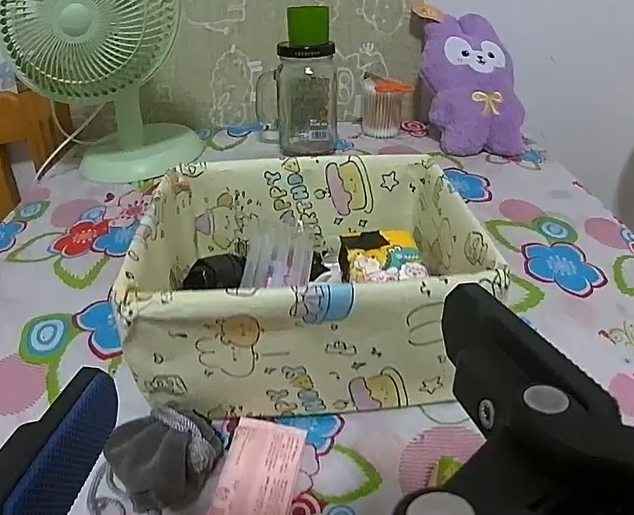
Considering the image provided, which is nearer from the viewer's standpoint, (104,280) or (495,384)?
(495,384)

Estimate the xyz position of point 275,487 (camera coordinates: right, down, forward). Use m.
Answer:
(-0.020, 0.117, 0.222)

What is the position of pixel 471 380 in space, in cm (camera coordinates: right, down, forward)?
(2.8, 2.2, 8.1)

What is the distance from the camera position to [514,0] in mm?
616

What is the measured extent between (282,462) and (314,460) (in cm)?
2.0

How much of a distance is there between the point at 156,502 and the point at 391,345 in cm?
13.8

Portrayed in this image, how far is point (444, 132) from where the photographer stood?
1.964 ft

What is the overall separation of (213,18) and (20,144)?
0.39 meters

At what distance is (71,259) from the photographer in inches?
15.94

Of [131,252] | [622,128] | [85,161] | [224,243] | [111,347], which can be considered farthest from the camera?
[622,128]

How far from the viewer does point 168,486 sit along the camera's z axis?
198 mm

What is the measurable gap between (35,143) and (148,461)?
63.9cm

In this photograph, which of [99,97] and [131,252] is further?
[99,97]

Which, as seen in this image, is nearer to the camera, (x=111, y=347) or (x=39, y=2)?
(x=111, y=347)

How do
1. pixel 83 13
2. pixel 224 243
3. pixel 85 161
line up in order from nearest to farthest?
pixel 224 243 → pixel 83 13 → pixel 85 161

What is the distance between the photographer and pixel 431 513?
4.9cm

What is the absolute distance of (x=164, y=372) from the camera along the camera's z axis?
0.765ft

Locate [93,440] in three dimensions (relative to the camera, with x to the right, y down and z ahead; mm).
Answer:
(-51, 42, 95)

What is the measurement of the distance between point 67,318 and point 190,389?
0.529ft

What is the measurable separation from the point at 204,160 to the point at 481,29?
43.5 centimetres

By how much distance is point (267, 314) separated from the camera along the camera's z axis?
212 millimetres

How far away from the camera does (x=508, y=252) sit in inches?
16.00

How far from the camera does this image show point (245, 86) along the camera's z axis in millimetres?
676
